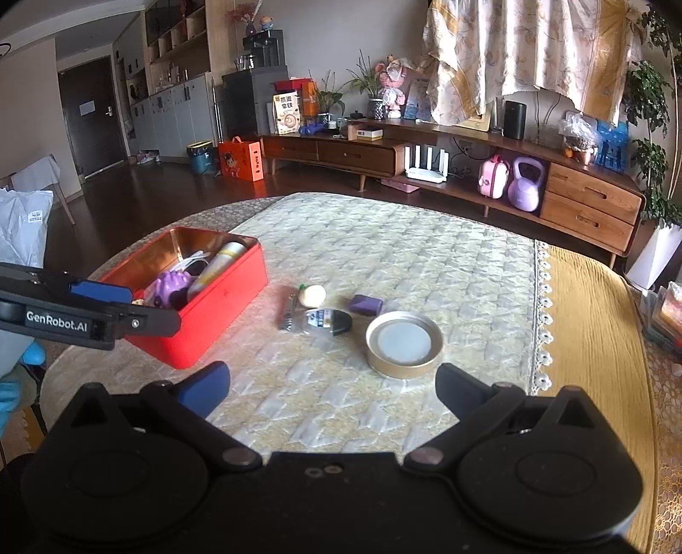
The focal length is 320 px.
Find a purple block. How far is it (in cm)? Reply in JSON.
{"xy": [365, 304], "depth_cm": 36.0}
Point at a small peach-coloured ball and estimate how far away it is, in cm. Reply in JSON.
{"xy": [312, 295], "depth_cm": 36.7}
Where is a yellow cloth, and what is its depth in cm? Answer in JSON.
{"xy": [596, 341], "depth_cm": 29.6}
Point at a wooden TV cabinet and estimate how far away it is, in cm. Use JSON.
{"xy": [469, 171], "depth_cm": 169.6}
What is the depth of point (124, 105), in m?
3.700
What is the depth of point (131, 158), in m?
4.052
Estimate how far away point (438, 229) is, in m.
0.524
